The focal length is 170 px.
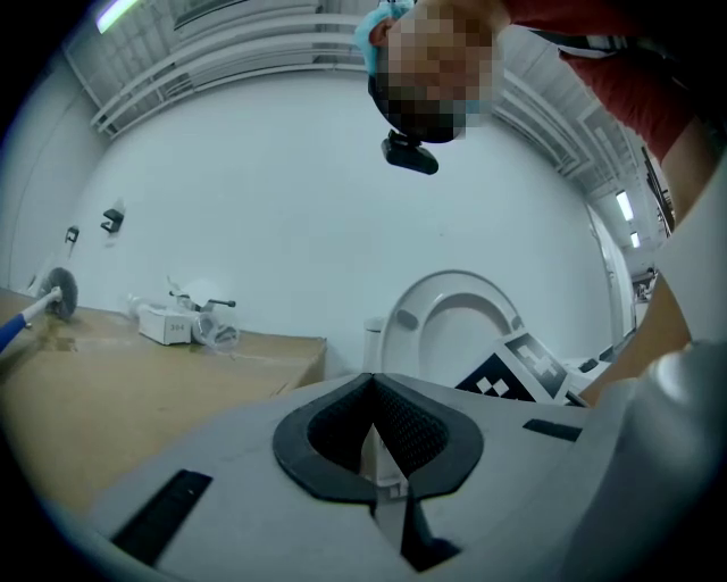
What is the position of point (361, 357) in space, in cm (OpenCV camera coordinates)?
(-1.9, 19.2, 46.3)

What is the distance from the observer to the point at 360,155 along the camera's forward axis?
24.88 inches

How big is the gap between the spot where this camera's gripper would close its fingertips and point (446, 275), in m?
0.271

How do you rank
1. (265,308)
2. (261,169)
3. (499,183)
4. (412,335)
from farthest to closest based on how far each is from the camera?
(499,183) → (261,169) → (265,308) → (412,335)

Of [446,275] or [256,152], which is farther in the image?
[256,152]

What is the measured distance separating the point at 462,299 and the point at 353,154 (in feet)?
2.380

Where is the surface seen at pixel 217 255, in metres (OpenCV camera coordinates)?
(-0.481, -0.109, 0.439)

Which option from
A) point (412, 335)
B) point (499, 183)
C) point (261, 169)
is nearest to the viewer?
point (412, 335)

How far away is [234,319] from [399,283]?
1.645ft

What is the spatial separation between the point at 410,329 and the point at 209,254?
633 mm

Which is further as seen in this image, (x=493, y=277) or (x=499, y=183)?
(x=499, y=183)

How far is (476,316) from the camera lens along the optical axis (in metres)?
0.317

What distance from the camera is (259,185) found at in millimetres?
521

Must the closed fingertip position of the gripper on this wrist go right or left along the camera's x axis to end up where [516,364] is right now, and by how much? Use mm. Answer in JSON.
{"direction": "right", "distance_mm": 84}

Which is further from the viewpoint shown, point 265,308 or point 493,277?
point 493,277

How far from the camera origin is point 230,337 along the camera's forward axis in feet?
0.971

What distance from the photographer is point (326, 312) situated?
0.477m

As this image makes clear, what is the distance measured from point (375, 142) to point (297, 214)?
0.540 meters

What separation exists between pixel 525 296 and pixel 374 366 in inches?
31.59

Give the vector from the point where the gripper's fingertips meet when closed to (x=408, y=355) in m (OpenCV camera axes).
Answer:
(0.057, 0.054, 0.154)

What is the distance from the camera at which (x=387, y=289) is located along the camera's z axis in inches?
20.51

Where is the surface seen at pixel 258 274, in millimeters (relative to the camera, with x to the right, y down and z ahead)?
(-323, -43, 453)

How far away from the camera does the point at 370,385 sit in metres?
0.097

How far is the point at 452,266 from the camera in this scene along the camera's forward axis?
58.2 cm

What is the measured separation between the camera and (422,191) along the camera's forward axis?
637 mm

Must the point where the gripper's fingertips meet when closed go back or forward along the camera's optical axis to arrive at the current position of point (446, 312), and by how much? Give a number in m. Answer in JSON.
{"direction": "forward", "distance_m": 0.197}

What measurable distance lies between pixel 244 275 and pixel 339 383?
0.503 m
